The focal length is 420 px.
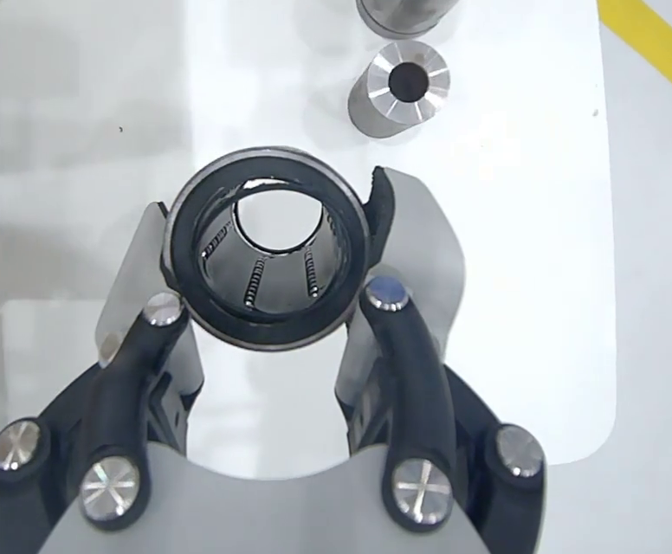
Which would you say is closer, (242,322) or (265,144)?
(242,322)

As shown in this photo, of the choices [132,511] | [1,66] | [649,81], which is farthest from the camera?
[649,81]

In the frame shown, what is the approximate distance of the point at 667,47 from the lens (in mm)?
814

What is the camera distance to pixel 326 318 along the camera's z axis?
9.9cm

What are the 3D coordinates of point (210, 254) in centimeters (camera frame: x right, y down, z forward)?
(-3.3, -0.6, 10.4)

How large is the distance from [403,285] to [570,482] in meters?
1.073

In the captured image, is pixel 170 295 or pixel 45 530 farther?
pixel 170 295

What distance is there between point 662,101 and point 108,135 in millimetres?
1052

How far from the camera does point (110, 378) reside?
7.6 cm

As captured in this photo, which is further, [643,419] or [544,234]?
[643,419]

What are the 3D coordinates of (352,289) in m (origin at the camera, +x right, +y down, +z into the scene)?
(0.003, 0.003, 0.096)

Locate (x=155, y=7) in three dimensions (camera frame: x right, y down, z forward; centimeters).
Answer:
(-10.1, -15.0, 19.7)

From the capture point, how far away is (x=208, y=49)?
205 millimetres

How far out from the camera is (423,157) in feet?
0.759

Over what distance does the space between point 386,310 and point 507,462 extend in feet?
0.107

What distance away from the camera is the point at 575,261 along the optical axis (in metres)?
0.254

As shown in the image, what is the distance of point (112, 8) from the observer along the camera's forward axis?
0.636 ft

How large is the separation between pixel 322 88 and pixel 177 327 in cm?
17.5

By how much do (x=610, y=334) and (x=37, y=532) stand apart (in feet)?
0.960

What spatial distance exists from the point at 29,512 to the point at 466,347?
228 millimetres

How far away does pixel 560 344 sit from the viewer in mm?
264

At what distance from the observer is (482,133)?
233mm

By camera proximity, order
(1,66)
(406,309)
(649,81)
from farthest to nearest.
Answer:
(649,81) > (1,66) > (406,309)
